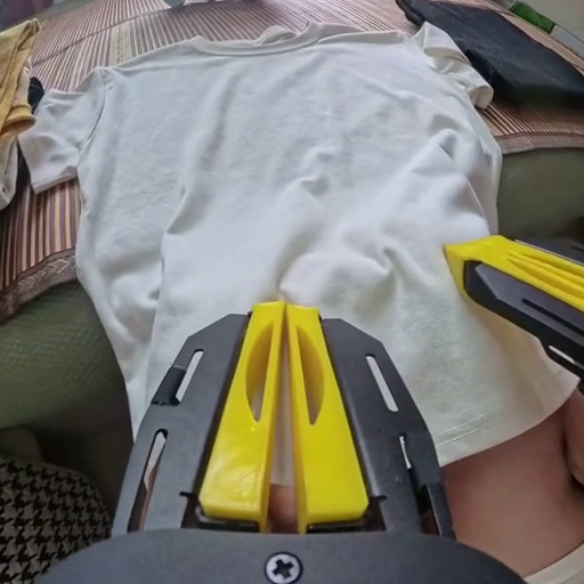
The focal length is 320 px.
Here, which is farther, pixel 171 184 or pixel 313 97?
pixel 313 97

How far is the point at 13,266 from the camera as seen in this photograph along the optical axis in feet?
0.99

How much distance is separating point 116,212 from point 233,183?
0.14m

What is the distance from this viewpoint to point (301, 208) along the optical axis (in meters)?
0.33

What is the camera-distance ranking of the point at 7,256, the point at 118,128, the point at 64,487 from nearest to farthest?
the point at 7,256
the point at 118,128
the point at 64,487

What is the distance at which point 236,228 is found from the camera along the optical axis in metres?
0.32

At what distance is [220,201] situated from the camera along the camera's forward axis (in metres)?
0.34

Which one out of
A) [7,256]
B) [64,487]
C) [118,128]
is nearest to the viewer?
[7,256]

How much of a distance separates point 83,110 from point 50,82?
25.5cm

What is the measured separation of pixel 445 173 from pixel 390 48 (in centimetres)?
39.3

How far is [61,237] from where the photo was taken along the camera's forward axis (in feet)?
1.01

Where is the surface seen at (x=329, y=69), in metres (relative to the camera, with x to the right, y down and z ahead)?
(0.062, -0.375, 0.470)

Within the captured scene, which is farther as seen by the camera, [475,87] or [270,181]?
[475,87]

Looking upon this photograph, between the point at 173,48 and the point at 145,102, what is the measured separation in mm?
182

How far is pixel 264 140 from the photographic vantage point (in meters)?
0.39

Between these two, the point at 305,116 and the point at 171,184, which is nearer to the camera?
the point at 171,184

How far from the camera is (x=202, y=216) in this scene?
0.33 metres

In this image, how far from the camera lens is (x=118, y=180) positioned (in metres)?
0.35

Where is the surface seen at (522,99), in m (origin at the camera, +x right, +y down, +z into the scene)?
(0.416, -0.361, 0.441)

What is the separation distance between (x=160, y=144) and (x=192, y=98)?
11.0 cm

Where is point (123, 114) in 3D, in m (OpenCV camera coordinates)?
(-0.244, -0.266, 0.400)

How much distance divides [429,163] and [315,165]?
0.450ft

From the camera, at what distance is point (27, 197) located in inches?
13.15
